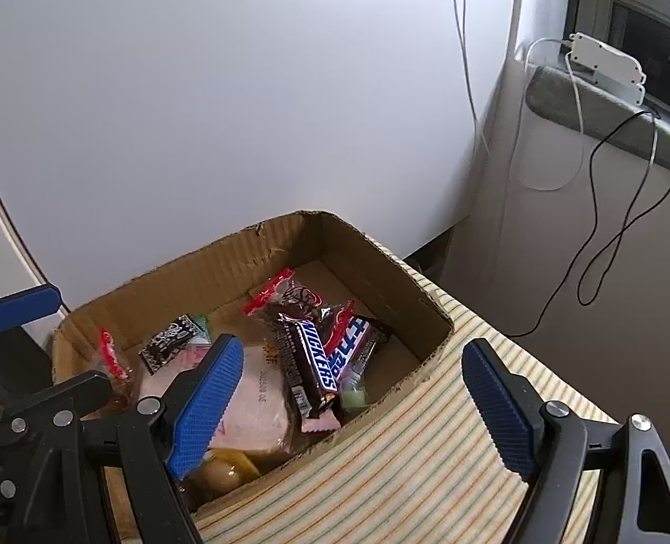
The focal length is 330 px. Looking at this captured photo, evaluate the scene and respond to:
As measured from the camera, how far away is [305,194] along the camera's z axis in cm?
30.5

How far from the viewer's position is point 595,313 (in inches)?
17.17

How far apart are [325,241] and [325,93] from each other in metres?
0.134

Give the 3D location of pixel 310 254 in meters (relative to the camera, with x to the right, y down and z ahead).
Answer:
(-0.024, -0.017, 0.313)

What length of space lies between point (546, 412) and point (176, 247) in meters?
0.257

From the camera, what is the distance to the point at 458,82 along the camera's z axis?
350 mm

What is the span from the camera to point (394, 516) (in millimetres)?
166

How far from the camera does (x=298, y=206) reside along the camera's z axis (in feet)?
1.011

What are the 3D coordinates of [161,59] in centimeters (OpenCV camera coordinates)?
(-11.0, -12.9, 15.2)

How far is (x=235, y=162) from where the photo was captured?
0.236 meters

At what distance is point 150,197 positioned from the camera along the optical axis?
0.670ft

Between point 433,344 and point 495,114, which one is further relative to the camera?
point 495,114

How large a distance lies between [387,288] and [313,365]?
0.092 metres

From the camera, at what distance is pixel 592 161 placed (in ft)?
1.152

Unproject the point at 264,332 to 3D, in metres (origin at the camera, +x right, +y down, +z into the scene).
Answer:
(-0.058, 0.050, 0.263)

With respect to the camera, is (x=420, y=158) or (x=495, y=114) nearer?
(x=420, y=158)

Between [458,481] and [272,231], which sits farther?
[272,231]

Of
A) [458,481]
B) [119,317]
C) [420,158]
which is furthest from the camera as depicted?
[420,158]

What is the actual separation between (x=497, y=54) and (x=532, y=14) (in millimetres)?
133

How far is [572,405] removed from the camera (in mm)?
203

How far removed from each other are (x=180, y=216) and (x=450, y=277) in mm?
613

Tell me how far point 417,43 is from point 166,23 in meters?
0.248

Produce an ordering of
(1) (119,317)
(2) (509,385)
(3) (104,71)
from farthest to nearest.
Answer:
(1) (119,317) > (3) (104,71) > (2) (509,385)
